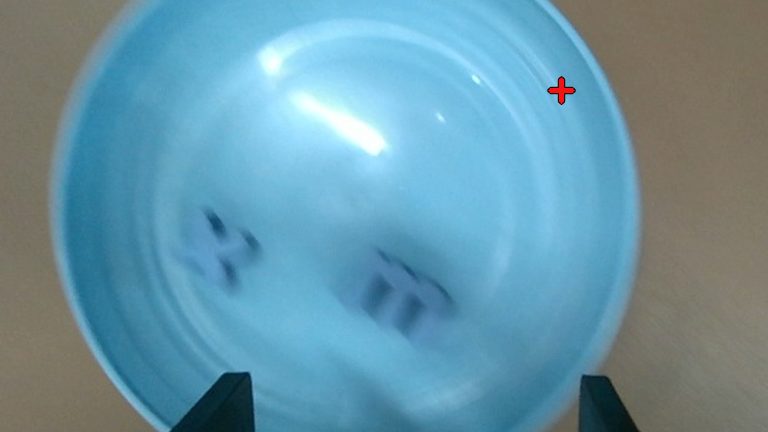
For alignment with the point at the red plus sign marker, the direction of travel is right.
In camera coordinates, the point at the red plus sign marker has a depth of 0.202m.
